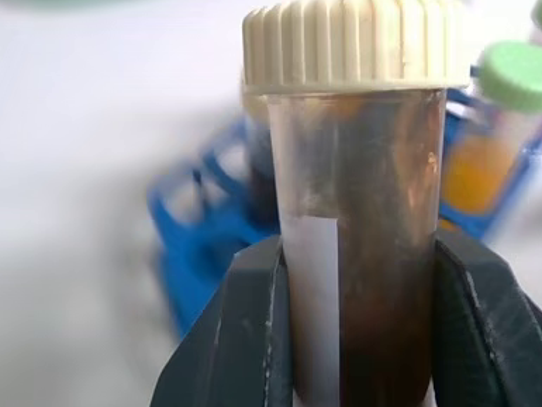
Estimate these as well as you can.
From this vantage point, how far off is the surface at (130, 264)? about 11.2in
distance camera the tube at (361, 280) about 3.1in
What's the camera's distance to the rack at (190, 242)? about 9.4in
